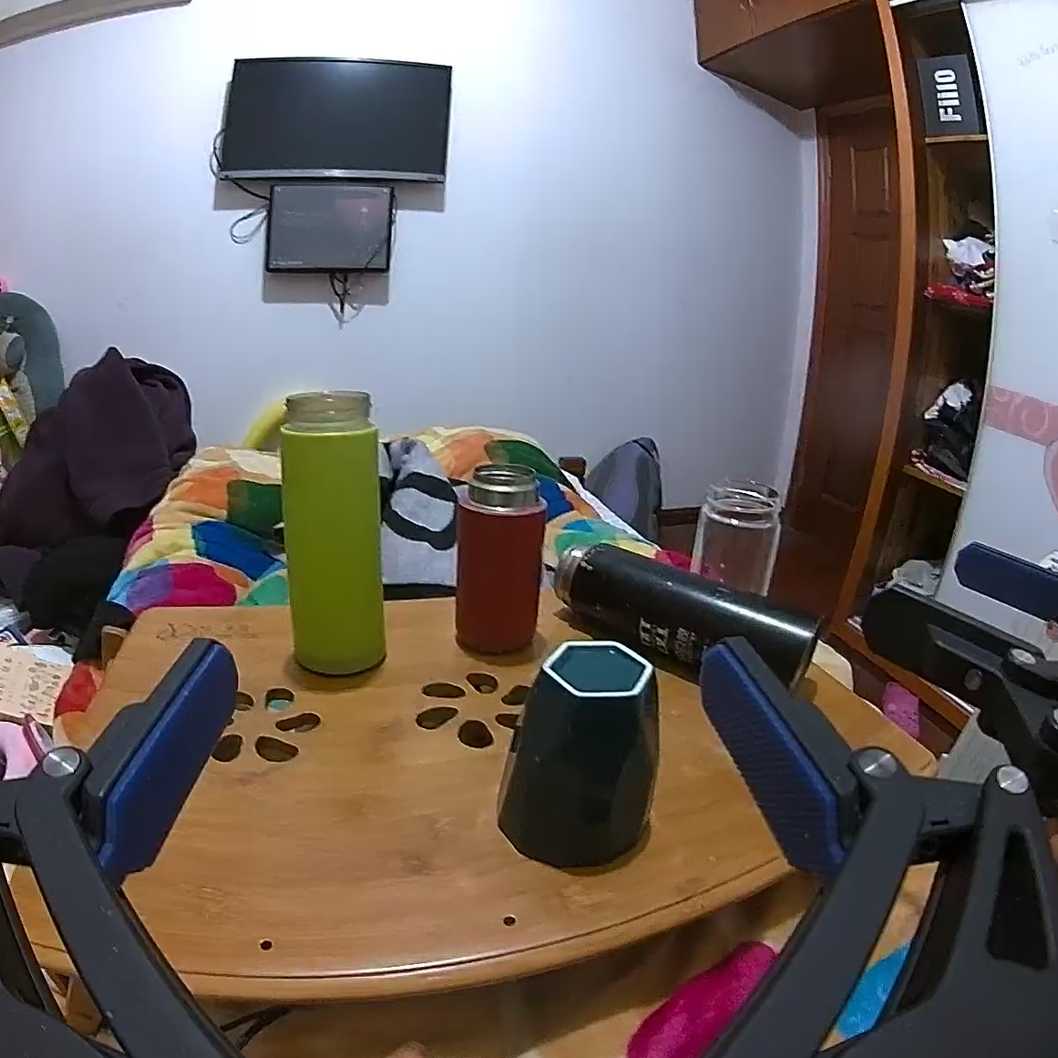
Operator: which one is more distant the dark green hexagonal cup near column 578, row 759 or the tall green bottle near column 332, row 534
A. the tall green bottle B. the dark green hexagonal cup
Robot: A
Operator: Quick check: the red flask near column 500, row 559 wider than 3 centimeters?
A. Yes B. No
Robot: A
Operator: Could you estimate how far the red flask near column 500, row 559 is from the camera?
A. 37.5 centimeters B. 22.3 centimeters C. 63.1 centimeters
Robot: A
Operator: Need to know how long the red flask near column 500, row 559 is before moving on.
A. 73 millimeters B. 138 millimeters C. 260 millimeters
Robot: B
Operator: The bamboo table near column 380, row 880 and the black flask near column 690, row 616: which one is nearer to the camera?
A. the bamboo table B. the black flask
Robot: A
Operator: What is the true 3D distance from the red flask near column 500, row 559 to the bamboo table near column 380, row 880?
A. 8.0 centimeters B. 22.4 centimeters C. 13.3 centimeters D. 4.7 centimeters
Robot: B
